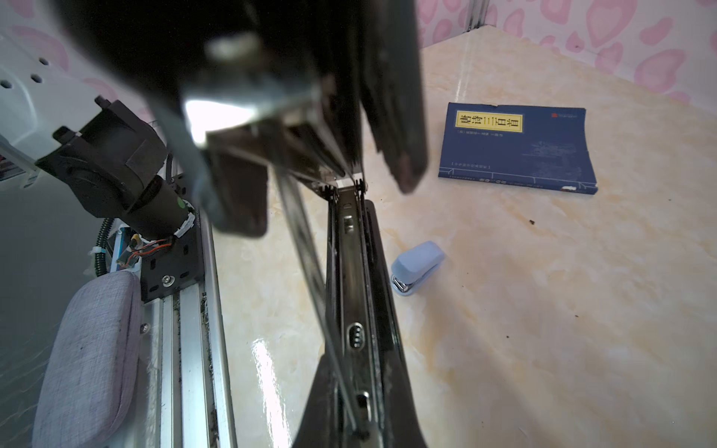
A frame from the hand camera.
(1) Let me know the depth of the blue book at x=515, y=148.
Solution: 348 mm
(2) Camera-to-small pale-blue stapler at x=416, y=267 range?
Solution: 242 mm
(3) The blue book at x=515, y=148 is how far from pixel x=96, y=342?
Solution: 517 mm
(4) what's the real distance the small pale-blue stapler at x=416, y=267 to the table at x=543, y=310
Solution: 128 mm
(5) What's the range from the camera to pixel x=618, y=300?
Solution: 239 mm
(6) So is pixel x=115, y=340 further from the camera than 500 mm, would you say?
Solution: no
